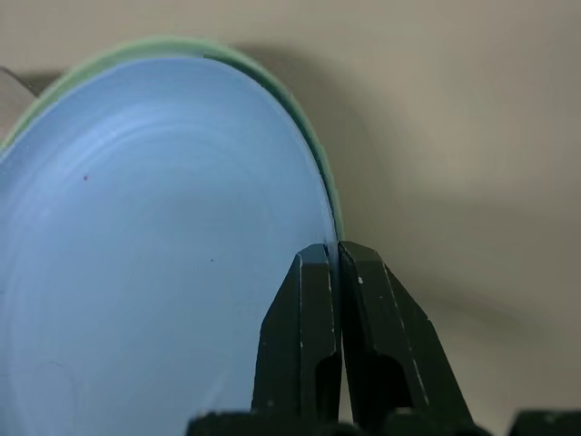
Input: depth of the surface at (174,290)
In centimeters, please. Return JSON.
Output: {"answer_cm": 13.1}
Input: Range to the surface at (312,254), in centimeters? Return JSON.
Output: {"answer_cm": 8.8}
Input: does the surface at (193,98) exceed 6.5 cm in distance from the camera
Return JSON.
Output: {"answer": true}
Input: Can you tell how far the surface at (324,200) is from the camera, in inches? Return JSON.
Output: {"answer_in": 4.2}
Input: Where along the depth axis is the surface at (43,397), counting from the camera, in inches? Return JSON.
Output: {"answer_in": 5.9}
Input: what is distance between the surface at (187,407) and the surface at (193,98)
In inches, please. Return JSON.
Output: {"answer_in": 4.6}
